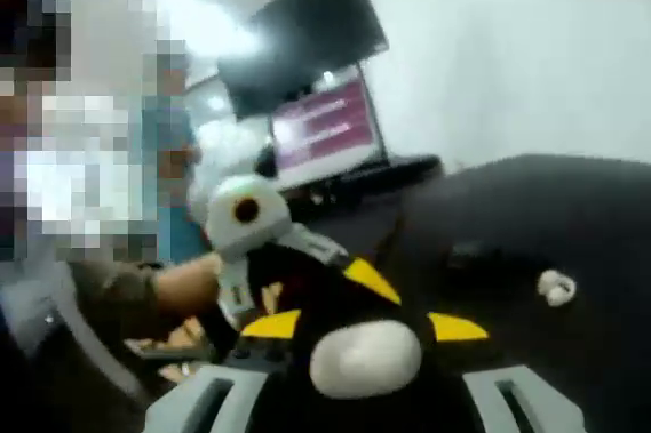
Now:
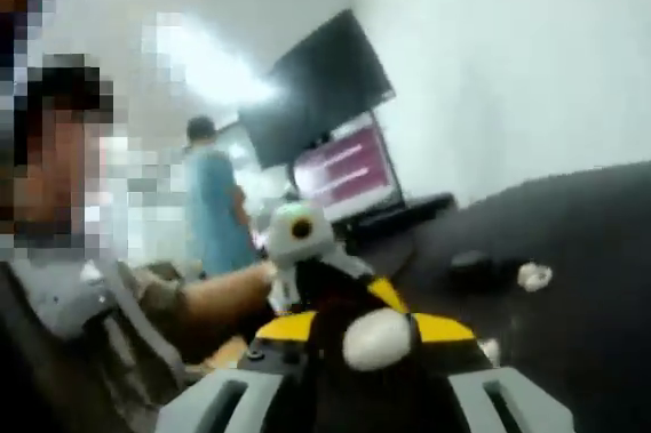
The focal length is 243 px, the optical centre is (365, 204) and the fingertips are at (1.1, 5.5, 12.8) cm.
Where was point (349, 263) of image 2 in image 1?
[315, 244]
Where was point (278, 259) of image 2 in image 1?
[224, 251]
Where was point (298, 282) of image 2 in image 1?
[250, 280]
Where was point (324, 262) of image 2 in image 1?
[283, 245]
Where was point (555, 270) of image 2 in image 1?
[578, 283]
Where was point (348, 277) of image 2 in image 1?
[315, 260]
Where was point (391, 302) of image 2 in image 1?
[378, 287]
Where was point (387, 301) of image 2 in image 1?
[372, 287]
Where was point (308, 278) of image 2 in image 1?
[263, 268]
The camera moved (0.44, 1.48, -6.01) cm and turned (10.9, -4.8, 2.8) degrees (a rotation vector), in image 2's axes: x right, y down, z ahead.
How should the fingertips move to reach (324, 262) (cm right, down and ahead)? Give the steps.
Same point in image 1: (283, 245)
Lens distortion: small
With the camera's turn undone = (283, 245) rotated by (-10.9, 4.8, -2.8) degrees = (305, 297)
Shift in y = 297 − 262 = 35 px
Pixels from centre = 297 − 204 = 93 px
Depth = (focal length × move down − pixels from centre × move ahead) / shift = (243 × 1.48 − 93 × (-6.01)) / 35 = (359.64 − (-558.93)) / 35 = 918.57 / 35 = 26.2 cm
Right of the camera ≈ -4.6 cm
Down from the camera ≈ 6.4 cm
From the fingertips = (right, down, depth) − fingertips = (-4.6, 6.4, 26.2) − (1.1, 5.5, 12.8) = (-5.7, 0.9, 13.4) cm
Between the fingers? no
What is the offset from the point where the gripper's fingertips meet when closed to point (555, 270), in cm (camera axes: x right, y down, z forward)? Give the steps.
Same point in image 1: (578, 283)
Lens distortion: too large to triangulate
Depth by eye ≈ 16.3 cm
Right of the camera ≈ 17.1 cm
Down from the camera ≈ 5.9 cm
From the fingertips = (right, down, depth) − fingertips = (17.1, 5.9, 16.3) − (1.1, 5.5, 12.8) = (16.0, 0.4, 3.5) cm
Between the fingers? no
